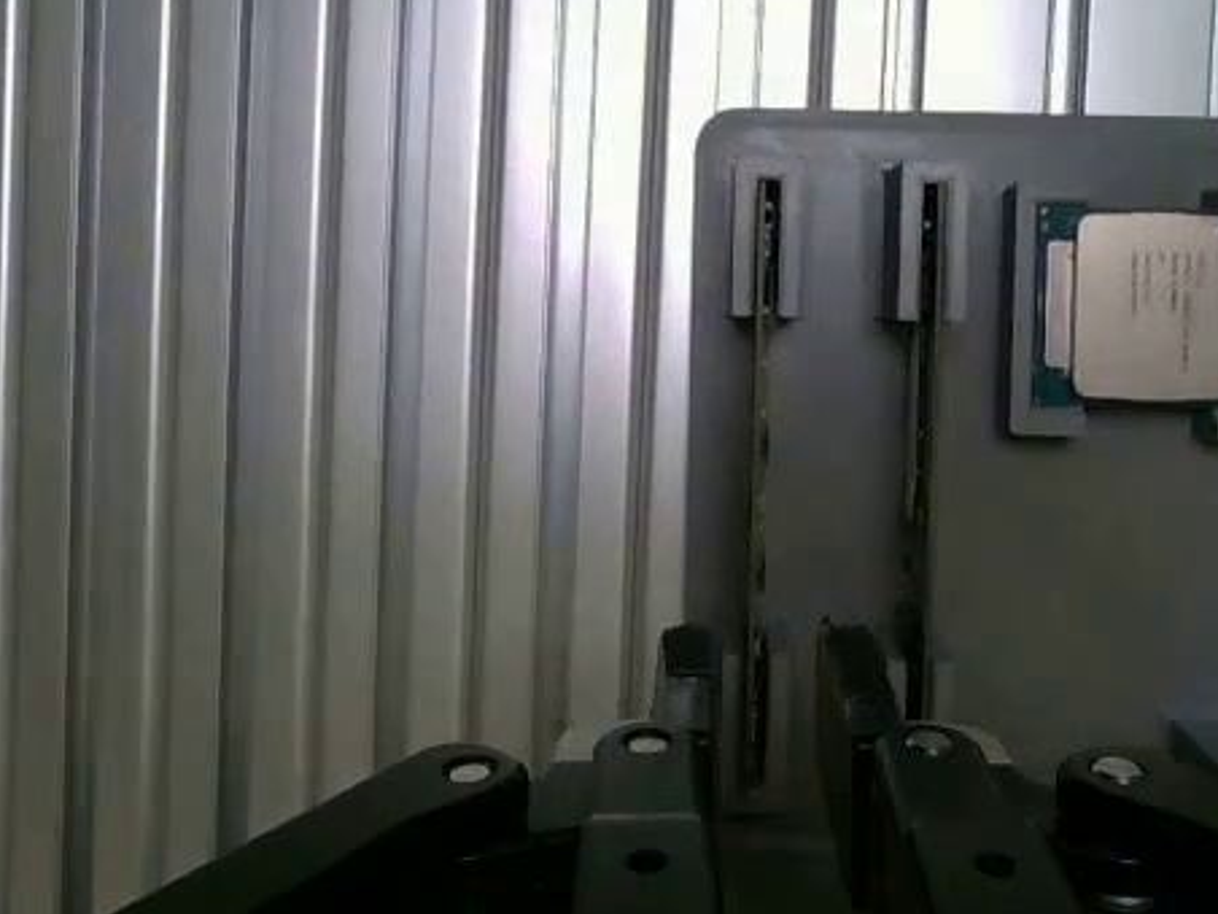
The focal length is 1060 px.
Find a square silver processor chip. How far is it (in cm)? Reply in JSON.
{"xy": [1154, 303], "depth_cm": 23.6}
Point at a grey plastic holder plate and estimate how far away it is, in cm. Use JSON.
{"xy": [1138, 575], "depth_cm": 25.1}
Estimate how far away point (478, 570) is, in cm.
26.5
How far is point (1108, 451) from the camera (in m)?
0.25
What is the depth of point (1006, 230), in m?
0.25
